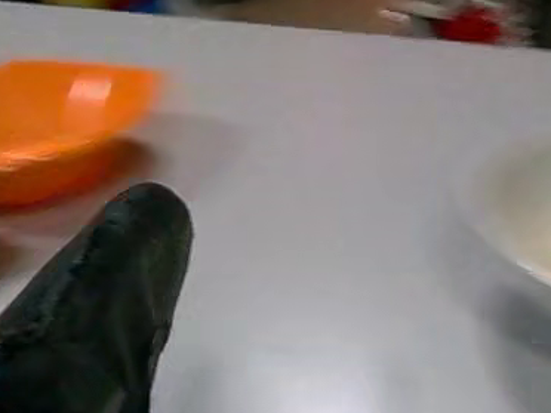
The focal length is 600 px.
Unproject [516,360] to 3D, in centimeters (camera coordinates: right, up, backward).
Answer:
(11.1, -7.1, -27.2)

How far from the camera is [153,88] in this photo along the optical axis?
43.8 centimetres

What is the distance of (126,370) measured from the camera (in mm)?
78

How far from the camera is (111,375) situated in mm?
74

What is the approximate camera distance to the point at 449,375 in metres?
0.271

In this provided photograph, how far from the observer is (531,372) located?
26.5cm

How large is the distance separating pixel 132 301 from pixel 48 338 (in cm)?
1.5

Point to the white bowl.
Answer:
(535, 190)

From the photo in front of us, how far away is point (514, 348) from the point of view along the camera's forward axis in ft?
0.909

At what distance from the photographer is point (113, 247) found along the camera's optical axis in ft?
0.262

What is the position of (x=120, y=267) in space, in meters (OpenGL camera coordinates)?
(-0.019, -0.007, -0.079)

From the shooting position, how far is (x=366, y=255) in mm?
343

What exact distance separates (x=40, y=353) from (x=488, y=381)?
0.788 feet

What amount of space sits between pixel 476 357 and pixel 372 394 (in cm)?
5.2
